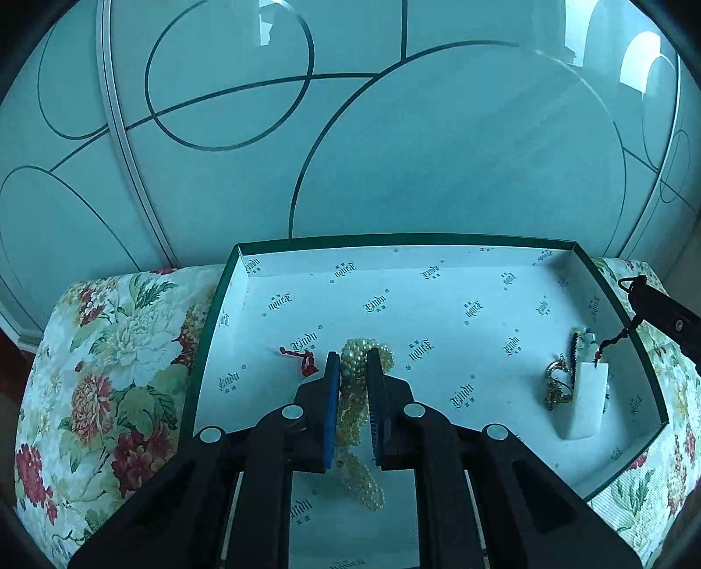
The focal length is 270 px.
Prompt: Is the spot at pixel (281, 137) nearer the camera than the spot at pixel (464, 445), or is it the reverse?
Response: the spot at pixel (464, 445)

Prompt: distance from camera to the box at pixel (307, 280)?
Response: 21.4 centimetres

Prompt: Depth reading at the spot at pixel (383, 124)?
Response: 18.9 centimetres

